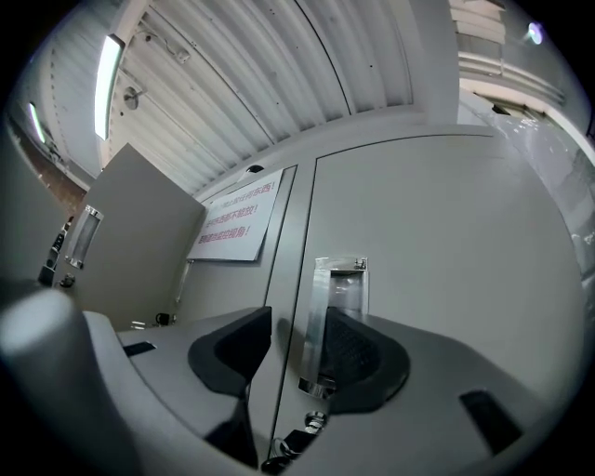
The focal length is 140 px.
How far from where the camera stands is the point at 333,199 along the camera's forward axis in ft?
0.440

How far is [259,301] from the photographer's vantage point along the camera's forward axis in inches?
4.84

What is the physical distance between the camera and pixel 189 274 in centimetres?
22.3

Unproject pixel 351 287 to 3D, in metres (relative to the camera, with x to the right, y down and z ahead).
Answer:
(0.040, 0.036, 0.099)

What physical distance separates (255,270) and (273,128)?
1.373 metres

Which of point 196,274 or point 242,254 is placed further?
point 196,274

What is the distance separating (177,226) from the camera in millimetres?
270

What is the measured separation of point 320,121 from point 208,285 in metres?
1.317

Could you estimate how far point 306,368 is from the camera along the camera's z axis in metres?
0.083

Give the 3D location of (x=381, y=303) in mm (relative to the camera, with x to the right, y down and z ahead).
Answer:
(53, 41, 77)

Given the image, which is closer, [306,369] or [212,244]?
[306,369]

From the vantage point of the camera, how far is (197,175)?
1627 millimetres

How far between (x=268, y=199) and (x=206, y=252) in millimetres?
137

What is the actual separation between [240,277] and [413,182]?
0.198 meters

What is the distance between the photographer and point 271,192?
188 mm

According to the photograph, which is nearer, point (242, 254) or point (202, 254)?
point (242, 254)

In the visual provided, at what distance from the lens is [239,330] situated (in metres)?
0.062
